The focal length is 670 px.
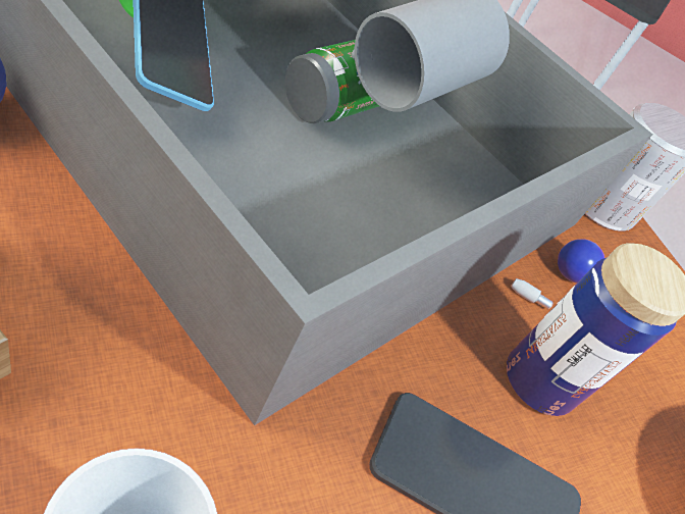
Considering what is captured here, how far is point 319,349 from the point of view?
1.301 ft

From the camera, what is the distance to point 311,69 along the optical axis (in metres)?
0.59

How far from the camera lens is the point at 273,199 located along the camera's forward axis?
1.828ft

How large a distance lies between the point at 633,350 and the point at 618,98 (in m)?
2.52

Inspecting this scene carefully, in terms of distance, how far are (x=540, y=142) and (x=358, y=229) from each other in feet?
0.71

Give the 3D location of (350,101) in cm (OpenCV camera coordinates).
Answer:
(0.7, -14.0, 60.8)

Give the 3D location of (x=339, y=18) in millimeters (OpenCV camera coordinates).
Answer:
(-3, -272, 771)

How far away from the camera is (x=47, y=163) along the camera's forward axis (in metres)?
0.51

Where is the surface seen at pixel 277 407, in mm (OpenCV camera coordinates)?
(-42, 97, 434)

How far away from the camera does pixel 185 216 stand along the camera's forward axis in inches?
15.64

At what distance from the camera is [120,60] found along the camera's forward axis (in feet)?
1.99

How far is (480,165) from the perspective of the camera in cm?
67.8

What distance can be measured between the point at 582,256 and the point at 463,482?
0.24m

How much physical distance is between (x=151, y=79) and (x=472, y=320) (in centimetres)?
31.9

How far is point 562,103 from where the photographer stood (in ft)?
2.04

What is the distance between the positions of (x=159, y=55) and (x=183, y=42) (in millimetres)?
38

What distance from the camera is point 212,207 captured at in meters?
0.37
